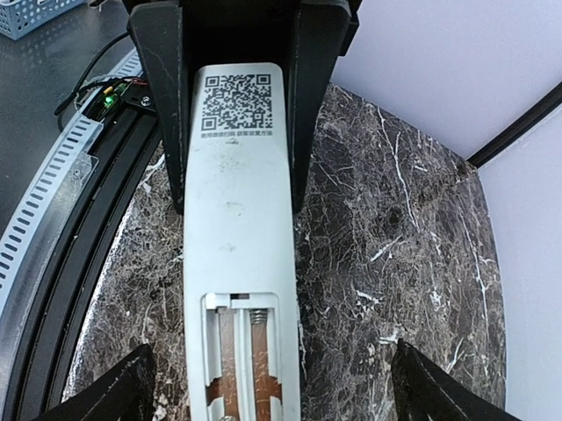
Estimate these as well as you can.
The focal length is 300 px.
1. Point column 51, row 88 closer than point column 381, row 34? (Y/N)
Y
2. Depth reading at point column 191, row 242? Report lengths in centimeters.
~9.1 cm
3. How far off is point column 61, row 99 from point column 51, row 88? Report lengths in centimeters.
~3.5 cm
